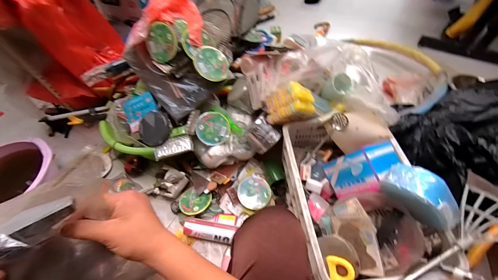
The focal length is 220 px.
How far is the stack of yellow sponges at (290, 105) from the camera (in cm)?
82.3
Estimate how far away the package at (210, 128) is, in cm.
92.2
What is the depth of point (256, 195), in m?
0.916
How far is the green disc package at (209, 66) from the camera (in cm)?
86.6
